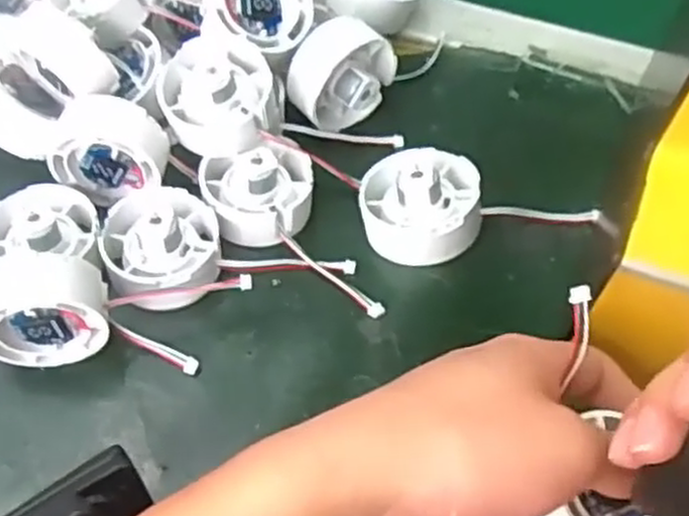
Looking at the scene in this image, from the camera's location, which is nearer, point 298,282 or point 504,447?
point 504,447

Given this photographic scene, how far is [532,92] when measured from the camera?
446mm

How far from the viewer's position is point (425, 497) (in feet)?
0.749

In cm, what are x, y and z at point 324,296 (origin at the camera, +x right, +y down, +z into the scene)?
(-1.0, 1.8, 36.5)

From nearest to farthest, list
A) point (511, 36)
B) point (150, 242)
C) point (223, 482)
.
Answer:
point (223, 482) → point (150, 242) → point (511, 36)

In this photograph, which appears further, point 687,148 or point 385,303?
point 385,303

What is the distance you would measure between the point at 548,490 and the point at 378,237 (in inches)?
6.49

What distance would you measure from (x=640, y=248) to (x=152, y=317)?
0.661 ft

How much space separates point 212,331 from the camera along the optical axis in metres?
0.352

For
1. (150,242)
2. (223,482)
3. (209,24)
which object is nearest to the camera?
(223,482)

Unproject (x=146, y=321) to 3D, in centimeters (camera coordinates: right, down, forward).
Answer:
(-9.0, 2.9, 34.8)

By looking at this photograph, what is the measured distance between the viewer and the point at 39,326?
0.312m

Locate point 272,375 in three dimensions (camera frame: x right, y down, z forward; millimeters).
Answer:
(-32, 52, 340)

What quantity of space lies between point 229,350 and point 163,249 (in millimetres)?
55

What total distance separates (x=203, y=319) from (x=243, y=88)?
0.115 metres

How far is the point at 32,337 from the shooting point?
319 millimetres

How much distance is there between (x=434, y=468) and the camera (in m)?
0.230

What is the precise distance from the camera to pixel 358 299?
0.359m

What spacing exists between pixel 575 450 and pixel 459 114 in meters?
0.240

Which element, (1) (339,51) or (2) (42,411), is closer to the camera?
(2) (42,411)

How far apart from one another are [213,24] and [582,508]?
0.908ft

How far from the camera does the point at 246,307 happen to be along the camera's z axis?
36.1 centimetres

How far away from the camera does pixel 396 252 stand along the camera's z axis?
0.371 m
